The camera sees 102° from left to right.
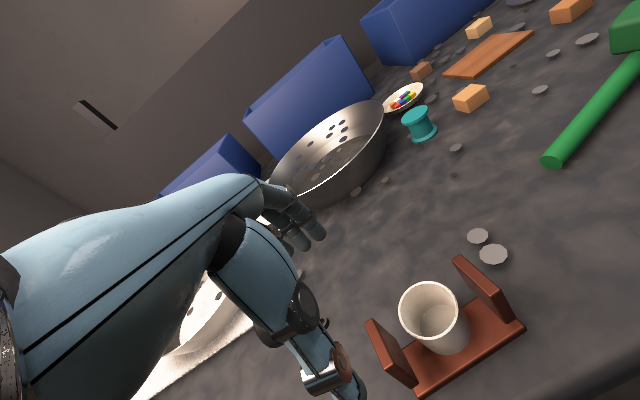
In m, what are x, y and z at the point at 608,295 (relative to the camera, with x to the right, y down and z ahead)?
(0.264, 0.087, 0.237)

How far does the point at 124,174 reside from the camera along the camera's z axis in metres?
2.127

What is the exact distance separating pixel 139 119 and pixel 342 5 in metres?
1.114

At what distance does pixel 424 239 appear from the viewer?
0.403 meters

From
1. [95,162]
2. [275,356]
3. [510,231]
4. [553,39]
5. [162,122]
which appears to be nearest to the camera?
[510,231]

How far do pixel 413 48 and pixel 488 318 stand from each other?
92.2 centimetres

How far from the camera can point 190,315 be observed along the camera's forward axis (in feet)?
2.220

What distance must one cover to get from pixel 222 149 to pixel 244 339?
71.4cm

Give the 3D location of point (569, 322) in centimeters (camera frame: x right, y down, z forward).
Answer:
(23.2, 11.4, 24.1)

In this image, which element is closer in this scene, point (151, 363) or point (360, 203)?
point (151, 363)

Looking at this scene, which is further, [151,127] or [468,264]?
[151,127]

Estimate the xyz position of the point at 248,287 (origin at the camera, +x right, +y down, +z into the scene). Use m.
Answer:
(-0.028, 0.034, 0.102)

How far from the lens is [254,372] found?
0.432 metres

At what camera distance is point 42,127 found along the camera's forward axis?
6.161 ft

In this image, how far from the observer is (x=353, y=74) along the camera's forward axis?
0.939 meters

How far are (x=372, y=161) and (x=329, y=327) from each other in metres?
0.355

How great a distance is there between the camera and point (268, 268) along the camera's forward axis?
105mm

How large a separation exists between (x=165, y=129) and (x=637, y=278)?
1579 millimetres

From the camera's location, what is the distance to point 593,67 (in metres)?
0.427

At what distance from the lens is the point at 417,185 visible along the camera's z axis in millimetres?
496

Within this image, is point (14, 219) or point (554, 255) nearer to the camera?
point (554, 255)

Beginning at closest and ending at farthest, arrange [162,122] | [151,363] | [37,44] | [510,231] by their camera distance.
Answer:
[151,363], [510,231], [162,122], [37,44]

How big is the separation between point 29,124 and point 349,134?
2.426 metres
